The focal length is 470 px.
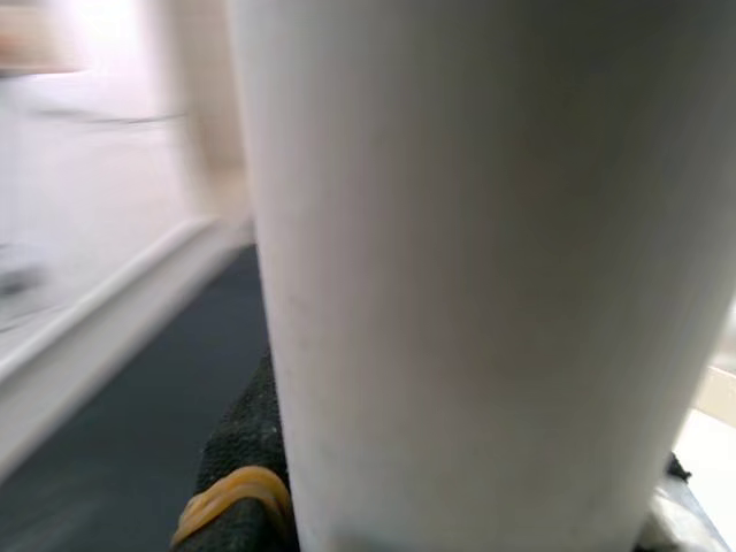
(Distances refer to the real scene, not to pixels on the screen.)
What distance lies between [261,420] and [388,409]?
0.022m

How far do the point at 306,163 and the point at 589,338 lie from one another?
0.033 m

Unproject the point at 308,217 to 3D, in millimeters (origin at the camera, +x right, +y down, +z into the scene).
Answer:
(-6, -6, 48)

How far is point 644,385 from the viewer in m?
0.052

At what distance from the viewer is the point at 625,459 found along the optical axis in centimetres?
5.7

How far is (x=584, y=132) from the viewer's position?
0.039 meters

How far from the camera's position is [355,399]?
5.5 cm

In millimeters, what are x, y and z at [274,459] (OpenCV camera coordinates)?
(-13, 26, 64)

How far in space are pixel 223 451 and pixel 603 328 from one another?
0.165 feet

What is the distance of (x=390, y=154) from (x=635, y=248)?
0.025m

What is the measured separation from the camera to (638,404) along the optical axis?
5.3cm

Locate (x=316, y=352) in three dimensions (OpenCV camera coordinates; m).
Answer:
(-0.006, 0.009, 0.054)

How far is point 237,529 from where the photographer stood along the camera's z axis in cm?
6.1

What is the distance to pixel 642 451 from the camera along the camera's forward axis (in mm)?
58

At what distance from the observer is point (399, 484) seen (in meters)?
0.058

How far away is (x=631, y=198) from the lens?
0.136 feet
